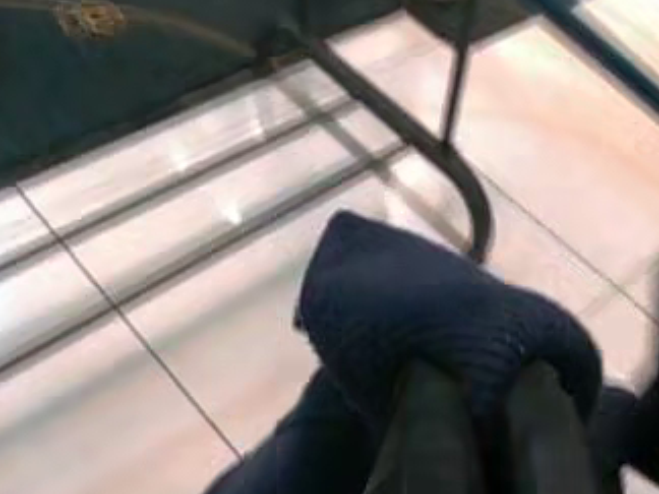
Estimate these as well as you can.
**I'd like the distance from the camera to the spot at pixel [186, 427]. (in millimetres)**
889 mm.

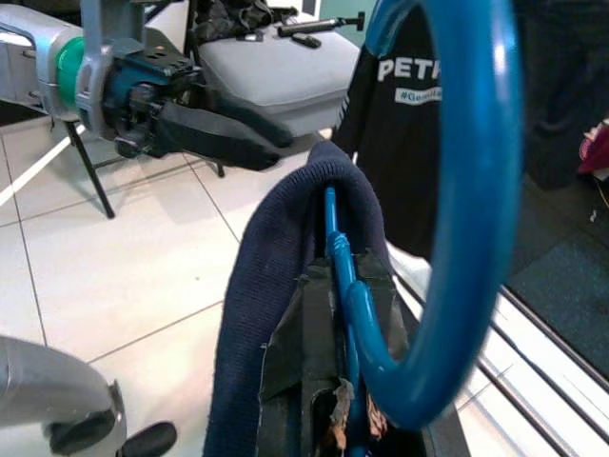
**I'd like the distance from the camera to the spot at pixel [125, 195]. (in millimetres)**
1203 mm.

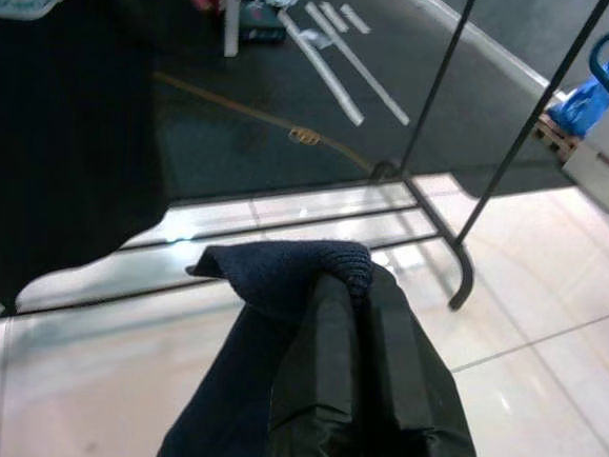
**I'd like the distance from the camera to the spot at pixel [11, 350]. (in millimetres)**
783 mm.

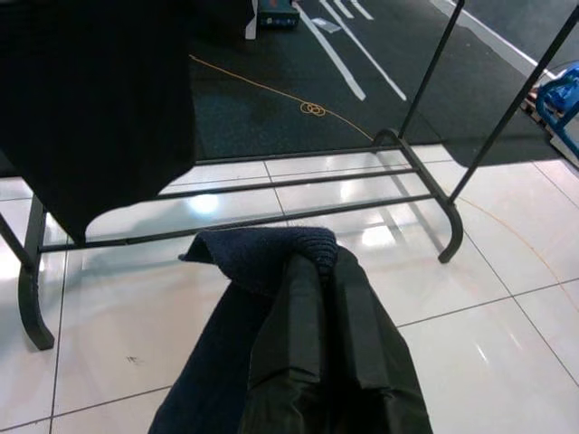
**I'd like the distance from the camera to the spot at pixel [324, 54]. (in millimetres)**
1627 mm.

